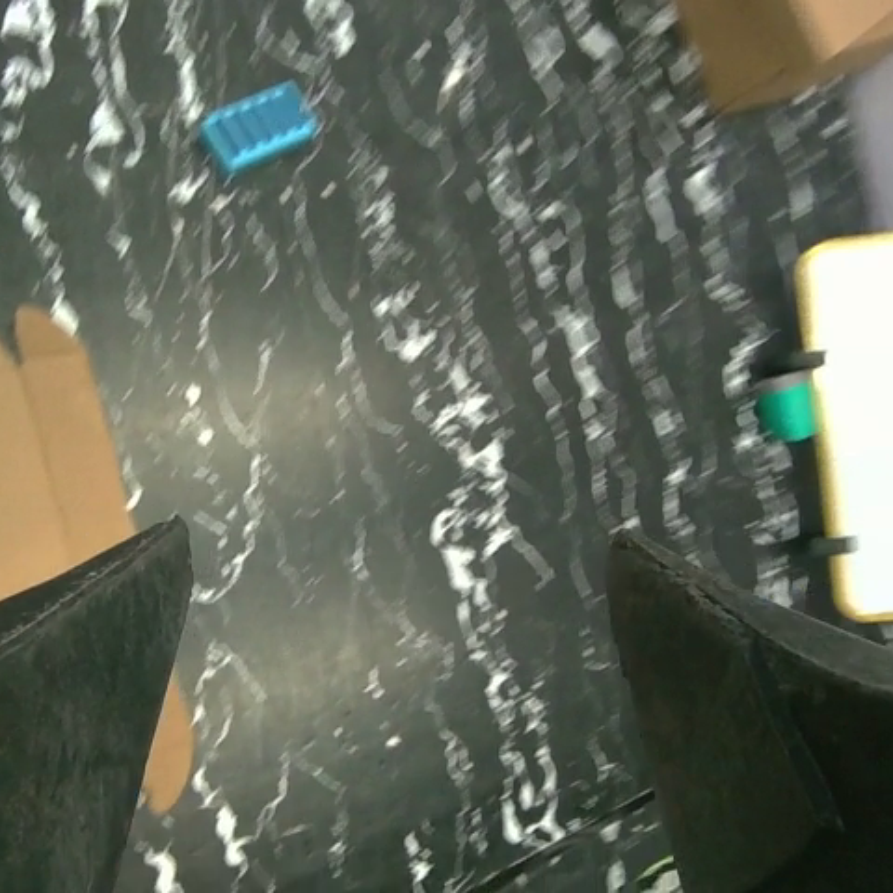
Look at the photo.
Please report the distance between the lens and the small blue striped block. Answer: 39.6 cm.
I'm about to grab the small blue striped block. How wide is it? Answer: 3.5 cm.
